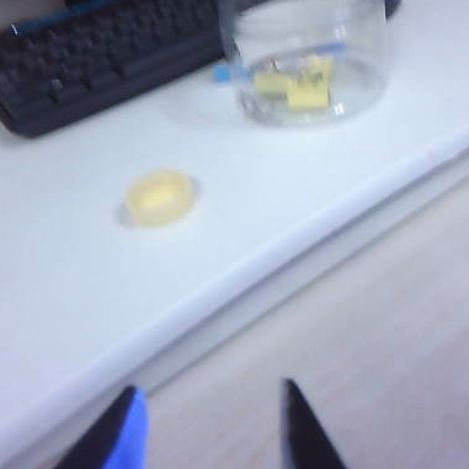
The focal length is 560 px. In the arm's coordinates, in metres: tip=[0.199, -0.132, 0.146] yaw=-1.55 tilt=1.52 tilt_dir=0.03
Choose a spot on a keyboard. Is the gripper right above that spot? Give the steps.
Keyboard: at (58, 68)
Spot straight below the gripper: below the picture
Error right in the picture: about -0.153 m
Error up in the picture: about 0.322 m
Picture right, in the arm's axes = (cos(yaw), sin(yaw)) = (cos(-1.55), sin(-1.55)) = (0.021, -1.000)
Picture up, in the arm's axes = (-sin(yaw), cos(yaw)) = (1.000, 0.021)
Move = error right * picture right + error up * picture up = -0.153 * (0.021, -1.000) + 0.322 * (1.000, 0.021) = (0.319, 0.160) m
Target = tip + move = (0.199, -0.132) + (0.319, 0.160) = (0.518, 0.028) m
Length of the move = sqrt(0.319^2 + 0.160^2) = 0.357 m
Lined up (within 0.02 m)? 0.357 >= 0.02, so no
